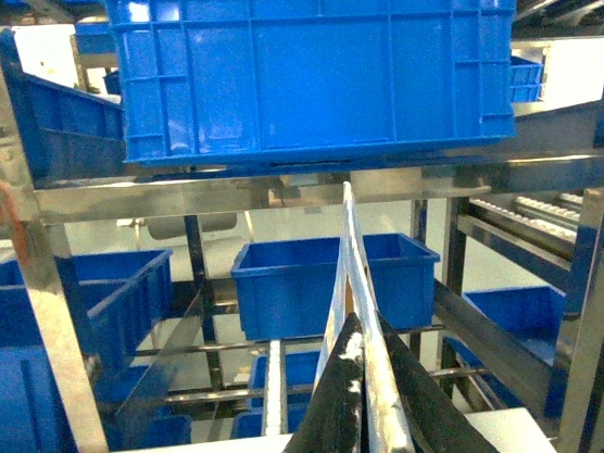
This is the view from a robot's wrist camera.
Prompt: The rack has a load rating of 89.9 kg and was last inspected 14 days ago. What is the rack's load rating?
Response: 89.9 kg

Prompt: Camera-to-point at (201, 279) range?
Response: Approx. 1247 millimeters

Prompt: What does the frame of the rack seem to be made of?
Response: shiny metal

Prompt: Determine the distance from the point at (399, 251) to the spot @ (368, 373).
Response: Approx. 1195 millimeters

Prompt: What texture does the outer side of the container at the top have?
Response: raised ribs dividing it into panels

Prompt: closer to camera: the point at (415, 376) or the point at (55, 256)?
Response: The point at (415, 376)

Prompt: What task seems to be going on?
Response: A gripper seems to be working in front of a rack of storage bins, perhaps to pick or place items.

